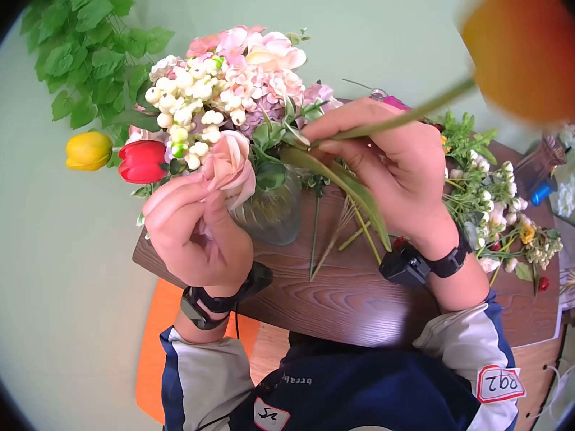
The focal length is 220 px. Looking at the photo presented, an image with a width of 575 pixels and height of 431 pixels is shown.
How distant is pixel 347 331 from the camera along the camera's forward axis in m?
0.33

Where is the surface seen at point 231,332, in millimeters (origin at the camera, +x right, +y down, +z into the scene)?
(-202, 411, 684)

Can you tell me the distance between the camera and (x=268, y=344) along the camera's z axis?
3.191 feet

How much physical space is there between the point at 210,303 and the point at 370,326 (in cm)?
26.4

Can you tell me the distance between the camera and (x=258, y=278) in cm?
25.9

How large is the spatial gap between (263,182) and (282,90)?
0.233 feet

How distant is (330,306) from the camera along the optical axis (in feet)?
1.15

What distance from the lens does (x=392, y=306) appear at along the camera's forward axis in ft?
1.10

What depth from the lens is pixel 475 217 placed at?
0.936 feet

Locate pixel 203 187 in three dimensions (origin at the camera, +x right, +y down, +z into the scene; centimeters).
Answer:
(-5.3, -1.7, 13.2)

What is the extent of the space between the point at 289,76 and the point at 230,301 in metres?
0.23

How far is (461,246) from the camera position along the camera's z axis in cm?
16.1

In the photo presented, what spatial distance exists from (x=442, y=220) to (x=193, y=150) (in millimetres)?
192

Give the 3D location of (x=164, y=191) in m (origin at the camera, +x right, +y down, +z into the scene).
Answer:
(-0.080, -0.016, 0.127)

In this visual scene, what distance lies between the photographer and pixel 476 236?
28.6cm

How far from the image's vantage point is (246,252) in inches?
6.82
